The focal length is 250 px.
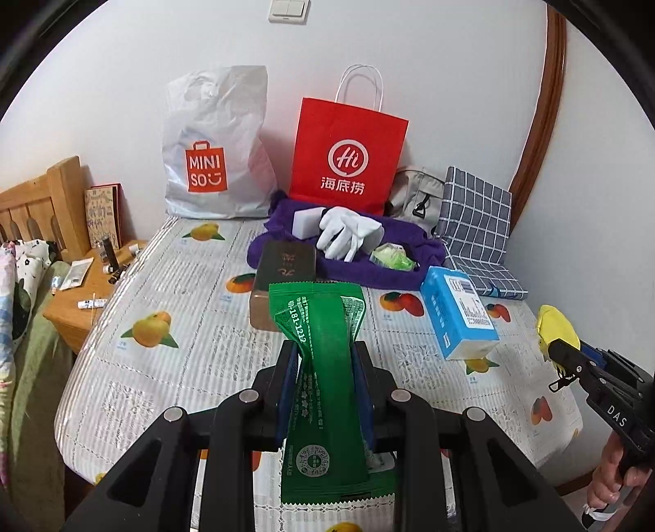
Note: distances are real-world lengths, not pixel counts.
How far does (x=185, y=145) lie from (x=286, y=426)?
0.487 meters

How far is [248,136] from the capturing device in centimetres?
37.3

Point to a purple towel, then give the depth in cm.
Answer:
(369,274), 41.3 cm

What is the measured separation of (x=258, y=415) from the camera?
2.83 inches

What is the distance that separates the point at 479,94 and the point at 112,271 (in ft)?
3.807

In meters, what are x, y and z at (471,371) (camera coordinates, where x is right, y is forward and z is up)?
(0.229, 0.326, -0.134)

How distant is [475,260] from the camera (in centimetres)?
57.4

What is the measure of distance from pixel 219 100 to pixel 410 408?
46.8 centimetres

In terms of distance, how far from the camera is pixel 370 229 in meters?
0.434

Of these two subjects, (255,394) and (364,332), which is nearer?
(255,394)

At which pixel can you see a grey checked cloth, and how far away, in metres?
(475, 221), 0.528 metres

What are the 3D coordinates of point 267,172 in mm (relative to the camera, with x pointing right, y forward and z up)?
(-116, 479, 233)

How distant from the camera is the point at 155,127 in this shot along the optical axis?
46.6 centimetres

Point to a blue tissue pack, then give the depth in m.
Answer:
[455,311], 0.336 m

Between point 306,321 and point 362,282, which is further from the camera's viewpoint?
point 362,282

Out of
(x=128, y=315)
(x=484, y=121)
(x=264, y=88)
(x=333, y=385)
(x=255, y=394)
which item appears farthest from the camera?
(x=484, y=121)

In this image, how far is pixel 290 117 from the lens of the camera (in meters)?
0.510

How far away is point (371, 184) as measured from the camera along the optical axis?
0.523m

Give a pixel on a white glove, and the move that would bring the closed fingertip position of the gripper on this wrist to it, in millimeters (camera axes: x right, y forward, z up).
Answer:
(348,235), offset (45, 313, 122)

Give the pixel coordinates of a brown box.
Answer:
(283, 278)

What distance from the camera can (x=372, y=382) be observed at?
0.086 m

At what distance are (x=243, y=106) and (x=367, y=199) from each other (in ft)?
1.108

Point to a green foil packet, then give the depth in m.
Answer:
[324, 393], 0.099 m
